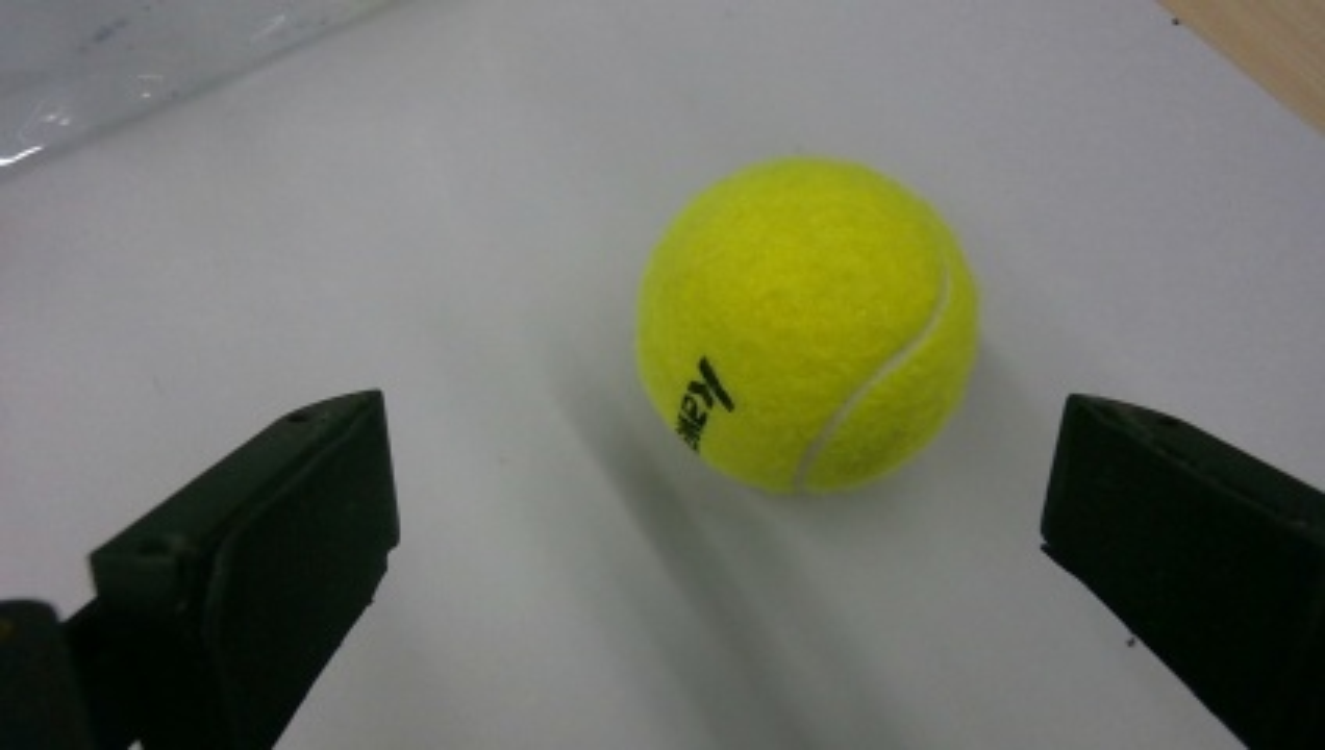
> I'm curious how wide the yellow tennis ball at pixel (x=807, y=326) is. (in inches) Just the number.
2.3
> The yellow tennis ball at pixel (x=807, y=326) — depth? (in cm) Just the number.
10.4
